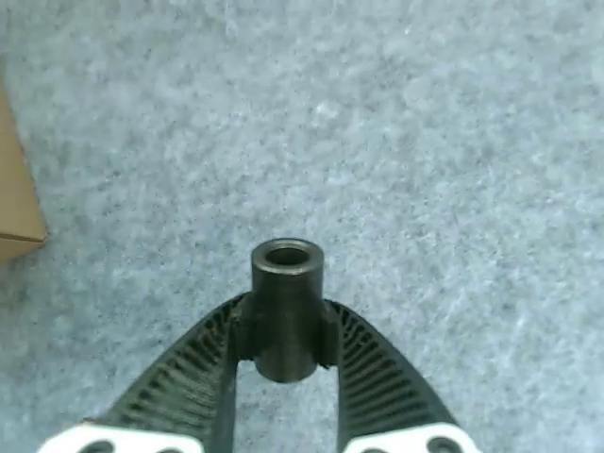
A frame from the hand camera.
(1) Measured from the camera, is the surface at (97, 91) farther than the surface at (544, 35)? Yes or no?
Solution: Yes.
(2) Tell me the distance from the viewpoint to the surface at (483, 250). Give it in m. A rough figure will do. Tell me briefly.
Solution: Maybe 0.15 m.
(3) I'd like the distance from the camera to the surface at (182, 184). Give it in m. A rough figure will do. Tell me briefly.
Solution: Estimated at 0.18 m.
